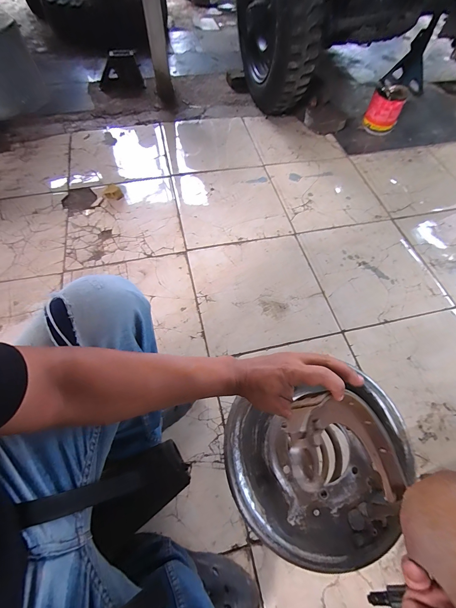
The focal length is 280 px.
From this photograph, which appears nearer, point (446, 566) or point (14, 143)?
point (446, 566)

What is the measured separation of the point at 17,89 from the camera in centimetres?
41.2

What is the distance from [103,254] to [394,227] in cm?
107.1

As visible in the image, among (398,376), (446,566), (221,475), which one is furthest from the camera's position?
(398,376)

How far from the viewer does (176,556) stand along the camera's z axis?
459 mm

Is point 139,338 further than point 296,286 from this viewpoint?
No

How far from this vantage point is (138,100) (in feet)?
4.48

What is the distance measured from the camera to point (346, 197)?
44.37 inches

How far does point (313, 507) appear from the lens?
15.02 inches

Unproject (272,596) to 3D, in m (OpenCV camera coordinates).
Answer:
(0.086, 0.567, 0.543)

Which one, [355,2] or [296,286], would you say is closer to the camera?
[296,286]

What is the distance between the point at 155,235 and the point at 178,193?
243 mm

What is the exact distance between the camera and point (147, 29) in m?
1.24

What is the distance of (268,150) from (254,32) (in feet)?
1.55

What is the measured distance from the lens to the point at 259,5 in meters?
1.10

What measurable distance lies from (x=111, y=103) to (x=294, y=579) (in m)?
1.83

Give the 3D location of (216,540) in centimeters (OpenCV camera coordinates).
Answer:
(-2.5, 49.5, 58.6)

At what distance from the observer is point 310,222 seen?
1060 millimetres

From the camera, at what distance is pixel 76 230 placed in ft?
3.21

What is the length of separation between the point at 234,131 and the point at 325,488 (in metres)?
1.47

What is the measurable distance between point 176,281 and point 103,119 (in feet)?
3.17

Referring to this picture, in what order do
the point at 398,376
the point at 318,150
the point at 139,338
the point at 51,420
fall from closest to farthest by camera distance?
the point at 51,420, the point at 139,338, the point at 398,376, the point at 318,150

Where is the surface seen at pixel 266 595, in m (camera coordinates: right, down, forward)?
(0.075, 0.567, 0.545)
